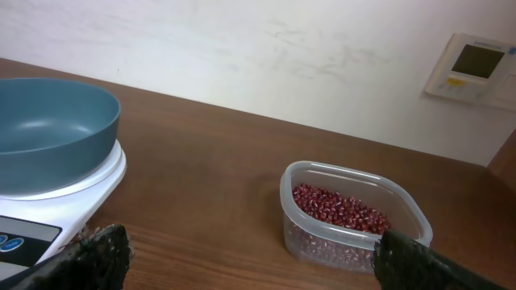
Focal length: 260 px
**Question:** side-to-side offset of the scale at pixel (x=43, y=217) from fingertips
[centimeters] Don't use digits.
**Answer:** Left: twenty-one centimetres

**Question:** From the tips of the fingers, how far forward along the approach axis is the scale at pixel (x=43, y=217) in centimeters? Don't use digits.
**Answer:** Thirteen centimetres

